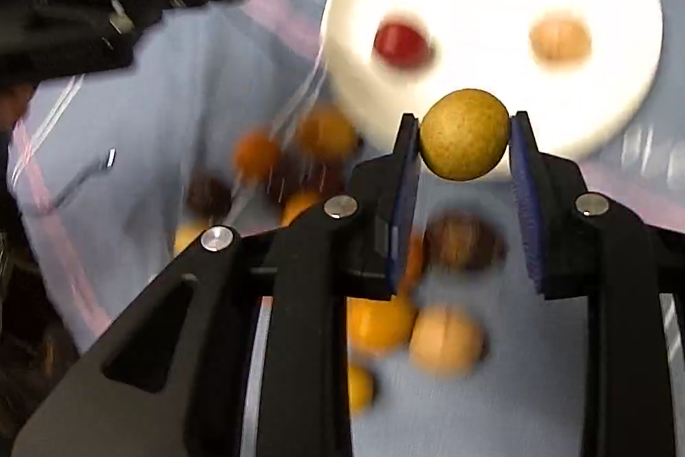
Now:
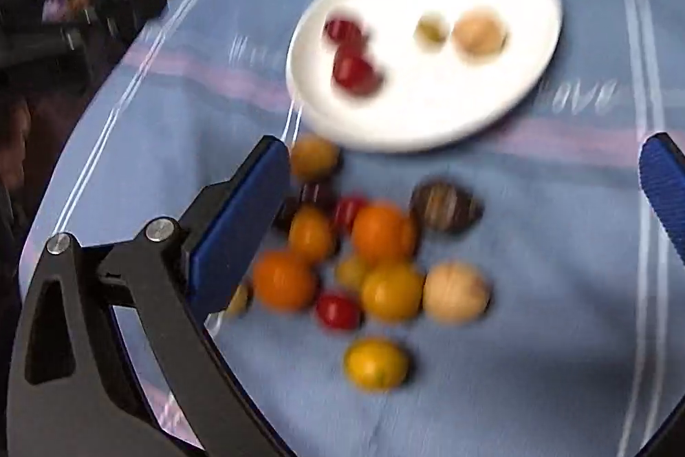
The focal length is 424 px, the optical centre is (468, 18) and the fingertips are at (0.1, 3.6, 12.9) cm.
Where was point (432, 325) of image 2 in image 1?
[412, 363]
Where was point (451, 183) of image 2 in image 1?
[478, 217]
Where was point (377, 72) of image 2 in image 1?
[427, 45]
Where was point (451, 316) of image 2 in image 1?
[436, 367]
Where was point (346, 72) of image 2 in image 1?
[392, 43]
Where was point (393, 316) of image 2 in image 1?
[372, 342]
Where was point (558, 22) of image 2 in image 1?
[654, 50]
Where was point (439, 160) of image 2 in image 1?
[472, 178]
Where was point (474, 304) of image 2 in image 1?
[464, 360]
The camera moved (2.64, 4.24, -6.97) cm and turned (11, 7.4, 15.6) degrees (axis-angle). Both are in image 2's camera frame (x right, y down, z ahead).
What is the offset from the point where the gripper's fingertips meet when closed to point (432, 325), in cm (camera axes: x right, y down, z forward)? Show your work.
Match in image 1: (412, 363)
Lens distortion: too large to triangulate
Estimated depth ≈ 21.0 cm
Right of the camera ≈ -2.2 cm
Down from the camera ≈ 18.9 cm
From the fingertips = (right, down, depth) - fingertips = (-2.2, 18.9, 21.0) - (0.1, 3.6, 12.9) = (-2.3, 15.3, 8.1) cm
Is that point where the fingertips would close? no
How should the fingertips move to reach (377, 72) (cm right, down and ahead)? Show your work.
Match in image 1: (427, 45)
Lens distortion: small
Without the rotation = (427, 45) rotated by (-11, -7.4, -15.6) degrees = (390, 148)
Parallax in y = 148 - 72 = 76 px
Pixels from centre = 148 - 18 = 130 px
Depth = (focal length × move down - pixels from centre × move ahead) / parallax = (424 × 4.24 - 130 × (-6.97)) / 76 = (1797.76 - (-906.1)) / 76 = 2703.86 / 76 = 35.6 cm
Right of the camera ≈ -7.8 cm
Down from the camera ≈ 4.7 cm
From the fingertips = (right, down, depth) - fingertips = (-7.8, 4.7, 35.6) - (0.1, 3.6, 12.9) = (-7.9, 1.1, 22.7) cm
Is that point where the fingertips would close? no
